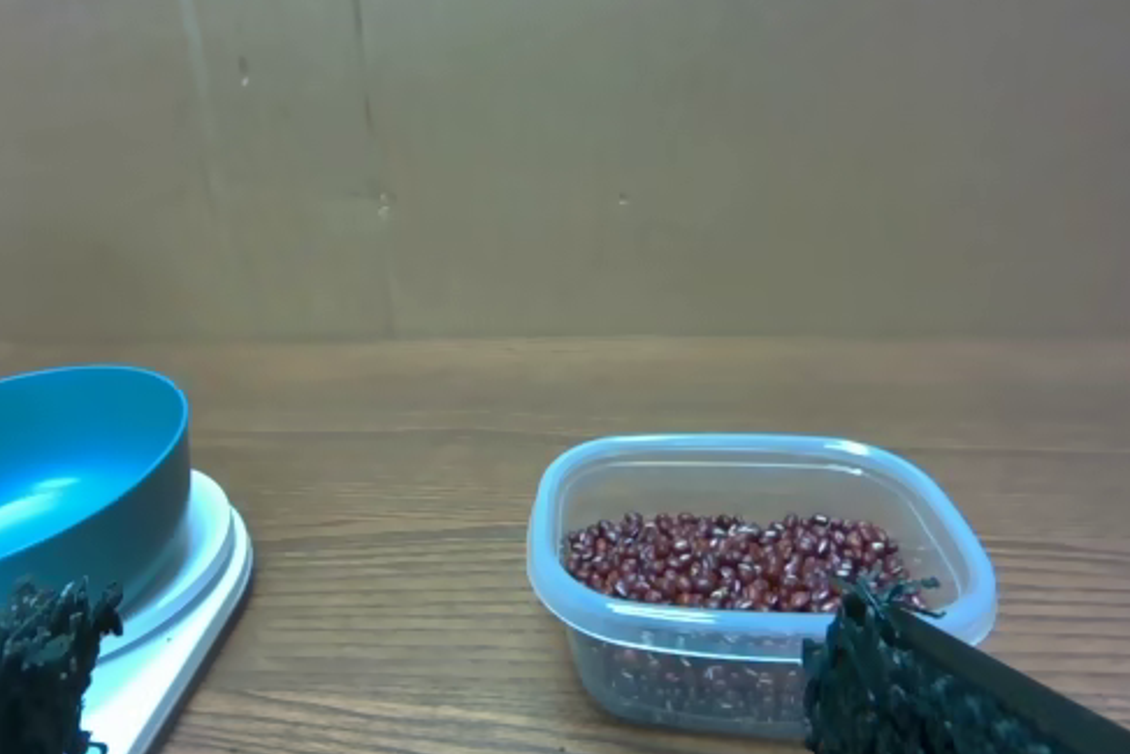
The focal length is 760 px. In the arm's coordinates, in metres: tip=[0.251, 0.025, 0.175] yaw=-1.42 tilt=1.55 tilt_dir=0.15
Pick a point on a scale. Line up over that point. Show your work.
Scale: pixel (182, 606)
Spot straight below the gripper: below the picture
Gap right in the picture ≈ -0.136 m
Gap up in the picture ≈ 0.178 m
Picture right, in the arm's axes = (cos(yaw), sin(yaw)) = (cos(-1.42), sin(-1.42)) = (0.150, -0.989)
Picture up, in the arm's axes = (-sin(yaw), cos(yaw)) = (0.989, 0.150)
Move = gap right × picture right + gap up × picture up = -0.136 × (0.150, -0.989) + 0.178 × (0.989, 0.150) = (0.156, 0.161) m
Goal = tip + move = (0.251, 0.025) + (0.156, 0.161) = (0.407, 0.186) m
Distance to move = √(0.156² + 0.161²) = 0.224 m
Lined up to begin with (within 0.02 m)? 0.224 ≥ 0.02, so no
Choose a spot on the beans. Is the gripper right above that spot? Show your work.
Beans: pixel (739, 557)
Spot straight below the gripper: below the picture
Gap right in the picture ≈ 0.101 m
Gap up in the picture ≈ 0.170 m
Picture right, in the arm's axes = (cos(yaw), sin(yaw)) = (cos(-1.42), sin(-1.42)) = (0.150, -0.989)
Picture up, in the arm's axes = (-sin(yaw), cos(yaw)) = (0.989, 0.150)
Move = gap right × picture right + gap up × picture up = 0.101 × (0.150, -0.989) + 0.170 × (0.989, 0.150) = (0.183, -0.074) m
Goal = tip + move = (0.251, 0.025) + (0.183, -0.074) = (0.434, -0.049) m
Distance to move = √(0.183² + (-0.074)²) = 0.197 m
Lined up (within 0.02 m)? 0.197 ≥ 0.02, so no
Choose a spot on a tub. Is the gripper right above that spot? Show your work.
Tub: pixel (764, 639)
Spot straight below the gripper: below the picture
Gap right in the picture ≈ 0.086 m
Gap up in the picture ≈ 0.105 m
Picture right, in the arm's axes = (cos(yaw), sin(yaw)) = (cos(-1.42), sin(-1.42)) = (0.150, -0.989)
Picture up, in the arm's axes = (-sin(yaw), cos(yaw)) = (0.989, 0.150)
Move = gap right × picture right + gap up × picture up = 0.086 × (0.150, -0.989) + 0.105 × (0.989, 0.150) = (0.117, -0.069) m
Goal = tip + move = (0.251, 0.025) + (0.117, -0.069) = (0.368, -0.044) m
Distance to move = √(0.117² + (-0.069)²) = 0.136 m
Lined up (within 0.02 m)? 0.136 ≥ 0.02, so no
